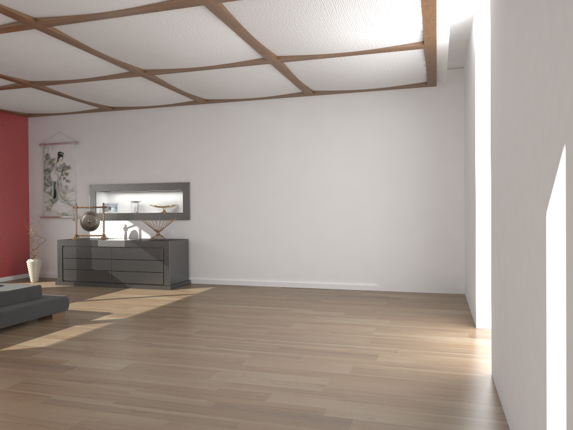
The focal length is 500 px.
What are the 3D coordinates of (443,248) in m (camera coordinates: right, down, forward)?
(1.83, 0.39, 5.77)

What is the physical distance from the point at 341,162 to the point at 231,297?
82.9 inches

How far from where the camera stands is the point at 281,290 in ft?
20.0

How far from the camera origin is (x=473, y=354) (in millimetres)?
3335

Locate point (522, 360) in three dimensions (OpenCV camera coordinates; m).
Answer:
(0.88, 0.55, 1.86)

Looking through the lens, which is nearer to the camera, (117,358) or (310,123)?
(117,358)

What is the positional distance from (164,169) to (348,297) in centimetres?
310

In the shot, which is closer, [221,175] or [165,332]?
[165,332]

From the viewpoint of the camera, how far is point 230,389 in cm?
272

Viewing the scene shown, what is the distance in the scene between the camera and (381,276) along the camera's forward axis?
19.6 ft

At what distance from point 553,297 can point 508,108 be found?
44.0 inches

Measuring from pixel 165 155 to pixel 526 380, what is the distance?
5.80 m

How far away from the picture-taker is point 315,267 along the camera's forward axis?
622 cm

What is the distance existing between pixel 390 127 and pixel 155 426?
4.57 m

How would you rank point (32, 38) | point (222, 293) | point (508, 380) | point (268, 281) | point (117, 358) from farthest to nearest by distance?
point (268, 281), point (222, 293), point (32, 38), point (117, 358), point (508, 380)

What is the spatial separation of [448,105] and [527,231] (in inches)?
171

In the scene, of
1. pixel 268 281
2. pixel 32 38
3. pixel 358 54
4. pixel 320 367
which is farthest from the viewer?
pixel 268 281

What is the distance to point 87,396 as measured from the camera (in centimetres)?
263

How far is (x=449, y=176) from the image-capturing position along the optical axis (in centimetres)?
575

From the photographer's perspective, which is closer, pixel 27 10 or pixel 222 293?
pixel 27 10

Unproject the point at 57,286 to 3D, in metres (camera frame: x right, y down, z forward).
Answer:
(-3.03, 0.94, 6.55)

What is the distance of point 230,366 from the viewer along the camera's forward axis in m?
3.12

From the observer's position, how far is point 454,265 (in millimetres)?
5740
